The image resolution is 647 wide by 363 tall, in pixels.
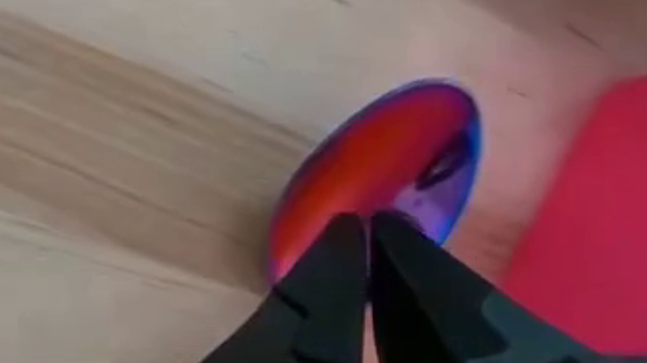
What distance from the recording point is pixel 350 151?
0.368 ft

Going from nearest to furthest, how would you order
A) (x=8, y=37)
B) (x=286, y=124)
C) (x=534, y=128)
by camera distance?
(x=8, y=37), (x=286, y=124), (x=534, y=128)

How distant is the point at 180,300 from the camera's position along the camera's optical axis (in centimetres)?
12.1

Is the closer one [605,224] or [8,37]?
[8,37]

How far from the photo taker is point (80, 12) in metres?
0.10

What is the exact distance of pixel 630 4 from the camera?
14.7 cm

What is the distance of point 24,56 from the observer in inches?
4.01

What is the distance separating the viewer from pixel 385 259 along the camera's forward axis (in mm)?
87

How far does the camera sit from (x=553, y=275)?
0.445ft

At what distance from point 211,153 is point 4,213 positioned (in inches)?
1.45

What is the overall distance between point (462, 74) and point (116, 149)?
7.3cm

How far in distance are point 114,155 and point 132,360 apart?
3.9cm

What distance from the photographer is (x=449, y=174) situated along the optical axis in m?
0.12

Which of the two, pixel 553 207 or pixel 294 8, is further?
pixel 553 207

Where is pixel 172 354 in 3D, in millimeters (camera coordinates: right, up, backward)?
(-29, -33, -123)

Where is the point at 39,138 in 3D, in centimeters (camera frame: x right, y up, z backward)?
(-4.9, 0.7, -10.5)

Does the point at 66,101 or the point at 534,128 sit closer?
the point at 66,101

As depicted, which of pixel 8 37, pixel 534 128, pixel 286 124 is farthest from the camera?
pixel 534 128

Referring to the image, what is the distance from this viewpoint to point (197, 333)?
0.406ft

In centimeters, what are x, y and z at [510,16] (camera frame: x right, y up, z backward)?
(4.1, 3.6, -13.6)

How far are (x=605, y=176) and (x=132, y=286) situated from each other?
100mm
